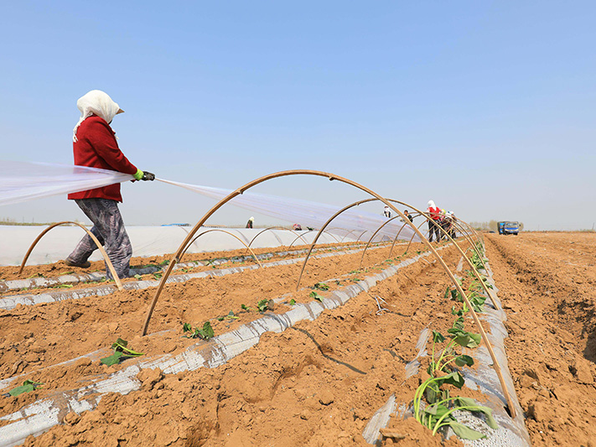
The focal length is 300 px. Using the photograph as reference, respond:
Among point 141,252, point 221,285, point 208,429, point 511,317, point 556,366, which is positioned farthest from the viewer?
point 141,252

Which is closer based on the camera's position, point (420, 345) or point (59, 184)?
point (420, 345)

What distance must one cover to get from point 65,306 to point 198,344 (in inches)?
79.8

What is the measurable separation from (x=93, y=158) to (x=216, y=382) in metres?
3.69

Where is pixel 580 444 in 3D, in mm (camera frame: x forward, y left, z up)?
(1544, -1464, -1143)

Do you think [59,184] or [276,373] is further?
[59,184]

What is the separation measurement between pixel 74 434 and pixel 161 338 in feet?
3.41

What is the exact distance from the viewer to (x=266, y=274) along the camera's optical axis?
5.75 meters

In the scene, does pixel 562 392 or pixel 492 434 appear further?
pixel 562 392

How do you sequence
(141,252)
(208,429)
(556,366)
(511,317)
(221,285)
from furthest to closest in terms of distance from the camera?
(141,252)
(221,285)
(511,317)
(556,366)
(208,429)

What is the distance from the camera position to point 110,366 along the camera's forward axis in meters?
2.06

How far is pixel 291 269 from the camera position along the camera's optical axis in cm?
651

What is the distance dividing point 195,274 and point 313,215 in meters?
2.46

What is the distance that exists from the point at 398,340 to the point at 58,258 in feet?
24.2

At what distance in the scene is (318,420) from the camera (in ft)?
6.77

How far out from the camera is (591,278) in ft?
17.6

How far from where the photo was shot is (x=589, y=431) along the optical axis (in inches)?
65.6

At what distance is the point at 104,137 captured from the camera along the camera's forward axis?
161 inches

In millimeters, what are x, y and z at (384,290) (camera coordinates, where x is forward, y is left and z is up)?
(5022, -1448, -1127)

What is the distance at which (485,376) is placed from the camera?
200 centimetres

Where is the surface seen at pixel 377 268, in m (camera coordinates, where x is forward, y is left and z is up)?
(6.42, -1.71, -0.97)

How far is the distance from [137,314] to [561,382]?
396cm

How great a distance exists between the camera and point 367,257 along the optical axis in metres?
9.80
